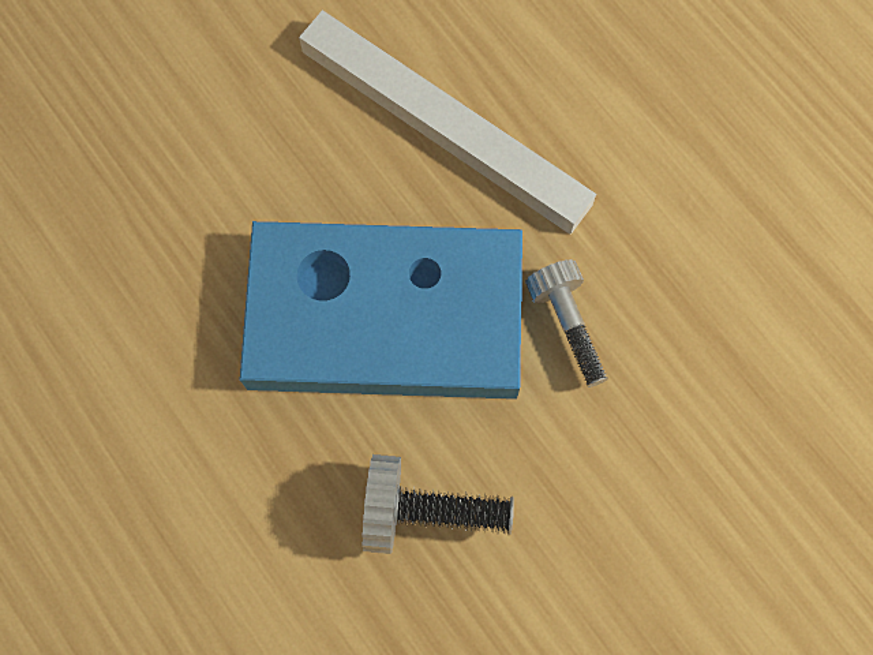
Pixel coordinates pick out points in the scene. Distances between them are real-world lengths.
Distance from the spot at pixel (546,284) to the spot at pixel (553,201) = 25 millimeters
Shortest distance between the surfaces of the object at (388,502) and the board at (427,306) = 18 millimeters
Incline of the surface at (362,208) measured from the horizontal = 0 deg
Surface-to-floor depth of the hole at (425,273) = 8 millimeters
